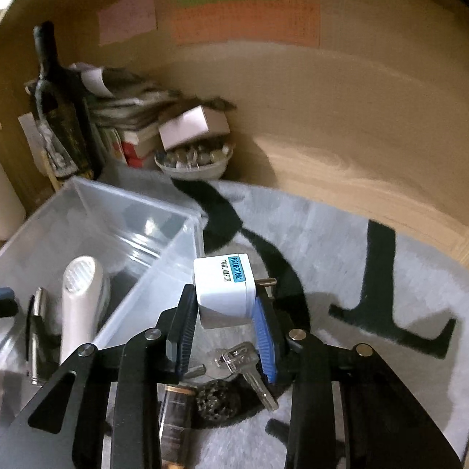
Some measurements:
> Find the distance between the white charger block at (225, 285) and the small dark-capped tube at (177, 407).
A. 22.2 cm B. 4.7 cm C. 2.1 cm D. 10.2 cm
D
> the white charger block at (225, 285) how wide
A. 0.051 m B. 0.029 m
B
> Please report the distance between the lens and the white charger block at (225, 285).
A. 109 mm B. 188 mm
A
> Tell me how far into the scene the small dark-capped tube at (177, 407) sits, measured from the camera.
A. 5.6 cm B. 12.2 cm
B
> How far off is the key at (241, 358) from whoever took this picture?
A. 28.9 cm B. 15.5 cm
B
